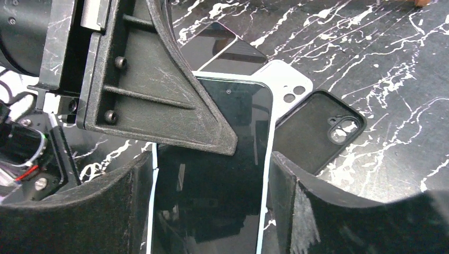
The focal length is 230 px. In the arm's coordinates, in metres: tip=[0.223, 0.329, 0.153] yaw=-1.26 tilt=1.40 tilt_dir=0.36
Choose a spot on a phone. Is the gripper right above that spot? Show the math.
Phone: at (238, 121)
Where the gripper would land: (212, 156)
Gap right in the picture ≈ 0.021 m
Gap up in the picture ≈ 0.014 m
Picture right, in the arm's axes = (cos(yaw), sin(yaw)) = (cos(-1.26), sin(-1.26)) = (0.306, -0.952)
Picture up, in the arm's axes = (-sin(yaw), cos(yaw)) = (0.952, 0.306)
Move = gap right * picture right + gap up * picture up = 0.021 * (0.306, -0.952) + 0.014 * (0.952, 0.306) = (0.020, -0.016) m
Target = tip + move = (0.223, 0.329) + (0.020, -0.016) = (0.243, 0.313) m
Distance to move = sqrt(0.020^2 + (-0.016)^2) = 0.026 m
Lined up (within 0.02 m)? 0.026 >= 0.02, so no
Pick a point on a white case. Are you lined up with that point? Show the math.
White case: at (288, 87)
Where the gripper would land: (212, 156)
Gap right in the picture ≈ 0.063 m
Gap up in the picture ≈ 0.140 m
Picture right, in the arm's axes = (cos(yaw), sin(yaw)) = (cos(-1.26), sin(-1.26)) = (0.306, -0.952)
Picture up, in the arm's axes = (-sin(yaw), cos(yaw)) = (0.952, 0.306)
Move = gap right * picture right + gap up * picture up = 0.063 * (0.306, -0.952) + 0.140 * (0.952, 0.306) = (0.153, -0.017) m
Target = tip + move = (0.223, 0.329) + (0.153, -0.017) = (0.376, 0.312) m
Distance to move = sqrt(0.153^2 + (-0.017)^2) = 0.154 m
Lined up (within 0.02 m)? 0.154 >= 0.02, so no
